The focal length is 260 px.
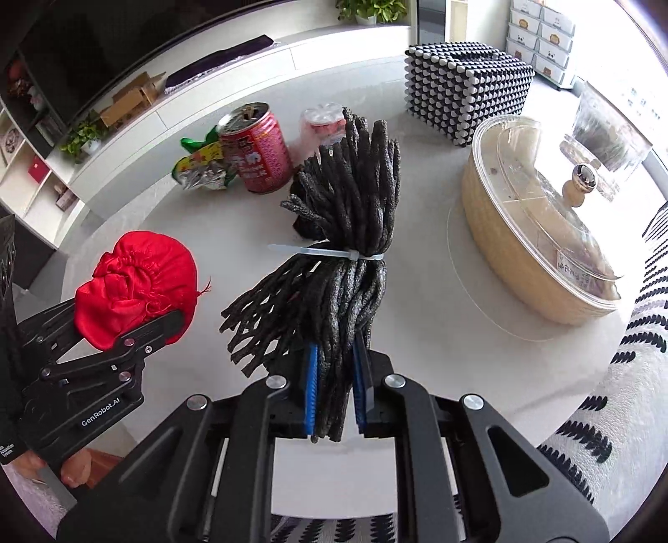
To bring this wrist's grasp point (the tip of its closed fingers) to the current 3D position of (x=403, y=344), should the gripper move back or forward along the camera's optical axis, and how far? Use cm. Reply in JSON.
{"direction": "forward", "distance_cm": 6.0}

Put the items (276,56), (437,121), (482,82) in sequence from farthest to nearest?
(276,56)
(437,121)
(482,82)

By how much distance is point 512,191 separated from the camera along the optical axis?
0.177 m

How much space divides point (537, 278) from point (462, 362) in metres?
0.088

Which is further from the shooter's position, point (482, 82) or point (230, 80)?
point (230, 80)

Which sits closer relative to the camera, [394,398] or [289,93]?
[394,398]

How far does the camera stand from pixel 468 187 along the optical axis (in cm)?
21.3

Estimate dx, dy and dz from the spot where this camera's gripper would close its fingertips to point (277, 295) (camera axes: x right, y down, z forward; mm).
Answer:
(-30, -23, 0)

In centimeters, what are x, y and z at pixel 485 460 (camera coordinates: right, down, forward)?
(3.7, 4.6, 4.1)

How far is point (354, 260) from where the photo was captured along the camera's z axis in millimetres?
114

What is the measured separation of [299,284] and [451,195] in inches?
7.97

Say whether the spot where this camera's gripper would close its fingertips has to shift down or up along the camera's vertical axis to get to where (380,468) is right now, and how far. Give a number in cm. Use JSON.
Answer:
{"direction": "down", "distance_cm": 11.4}

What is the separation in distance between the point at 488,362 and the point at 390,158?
0.172 m

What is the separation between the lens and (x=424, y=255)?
218 mm

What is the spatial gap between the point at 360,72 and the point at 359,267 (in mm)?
1613

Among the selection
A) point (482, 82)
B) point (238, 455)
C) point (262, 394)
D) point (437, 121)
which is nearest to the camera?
point (238, 455)

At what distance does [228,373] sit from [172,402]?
0.076 m

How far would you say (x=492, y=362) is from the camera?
0.555ft

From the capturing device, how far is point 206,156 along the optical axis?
0.791 feet

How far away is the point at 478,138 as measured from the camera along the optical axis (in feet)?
0.640

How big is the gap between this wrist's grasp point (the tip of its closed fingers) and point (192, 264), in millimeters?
105

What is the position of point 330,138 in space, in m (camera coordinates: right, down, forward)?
(-0.004, -0.133, 0.240)

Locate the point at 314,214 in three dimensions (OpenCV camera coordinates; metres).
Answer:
(-0.009, -0.025, 0.116)

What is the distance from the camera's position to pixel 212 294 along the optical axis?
232mm

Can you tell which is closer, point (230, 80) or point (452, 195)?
point (452, 195)

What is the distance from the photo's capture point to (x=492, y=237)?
0.182 meters

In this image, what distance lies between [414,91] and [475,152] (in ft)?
0.525
